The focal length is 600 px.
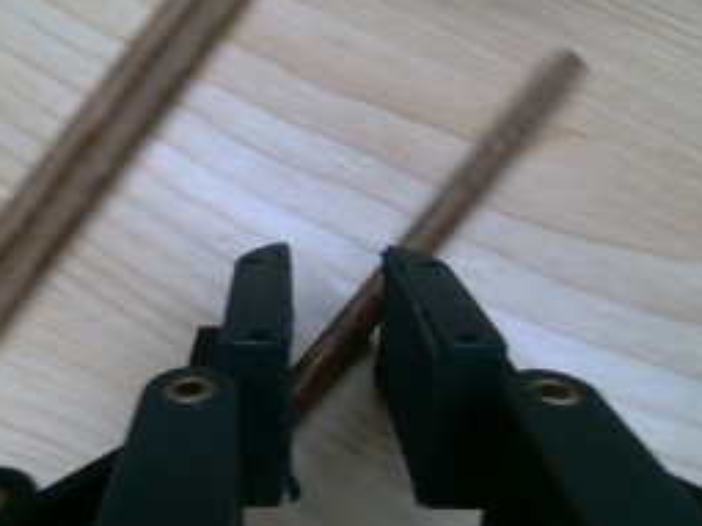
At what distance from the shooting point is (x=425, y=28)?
14.4cm

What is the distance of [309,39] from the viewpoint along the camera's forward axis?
0.138 meters

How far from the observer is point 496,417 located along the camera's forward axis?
0.243ft

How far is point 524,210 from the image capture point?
0.424 ft

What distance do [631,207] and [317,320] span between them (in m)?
0.072

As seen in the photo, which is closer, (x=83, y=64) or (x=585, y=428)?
(x=585, y=428)

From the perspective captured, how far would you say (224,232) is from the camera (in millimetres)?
118

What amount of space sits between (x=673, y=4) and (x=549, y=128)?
52 mm

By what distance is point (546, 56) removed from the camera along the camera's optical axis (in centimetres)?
14.5

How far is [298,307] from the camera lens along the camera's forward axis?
115 millimetres

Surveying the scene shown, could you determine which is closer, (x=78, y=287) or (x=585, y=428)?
(x=585, y=428)

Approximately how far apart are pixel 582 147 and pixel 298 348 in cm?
7.7

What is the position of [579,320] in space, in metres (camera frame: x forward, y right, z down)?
(0.122, 0.044, 0.011)

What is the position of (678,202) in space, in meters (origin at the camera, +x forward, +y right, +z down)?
(0.135, 0.069, -0.013)

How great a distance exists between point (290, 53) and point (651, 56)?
0.085 meters

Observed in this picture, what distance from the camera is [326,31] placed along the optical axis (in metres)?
0.140

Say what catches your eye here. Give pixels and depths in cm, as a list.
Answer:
- thick stick [92,155]: 11.5 cm
